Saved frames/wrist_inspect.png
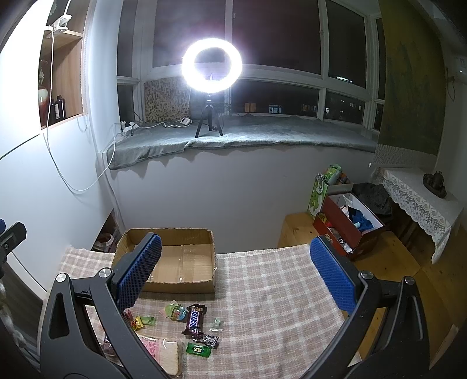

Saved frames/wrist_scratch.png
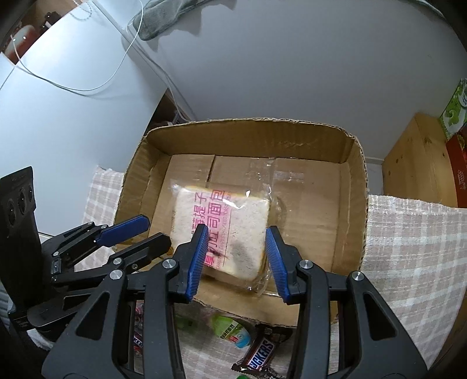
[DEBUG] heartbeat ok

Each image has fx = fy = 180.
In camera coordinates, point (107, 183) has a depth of 12.6 inches.
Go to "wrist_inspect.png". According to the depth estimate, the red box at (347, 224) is 26.2 inches from the camera.
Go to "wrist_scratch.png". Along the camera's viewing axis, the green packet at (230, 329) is 5.7 inches out.
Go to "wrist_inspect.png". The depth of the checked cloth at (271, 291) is 14.4 inches.
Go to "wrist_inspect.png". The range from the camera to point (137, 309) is 11.7 inches.
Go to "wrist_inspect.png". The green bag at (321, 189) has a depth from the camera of 34.0 inches.
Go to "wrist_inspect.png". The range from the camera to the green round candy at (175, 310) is 11.8 inches.
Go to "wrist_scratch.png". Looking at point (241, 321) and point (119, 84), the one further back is point (119, 84).
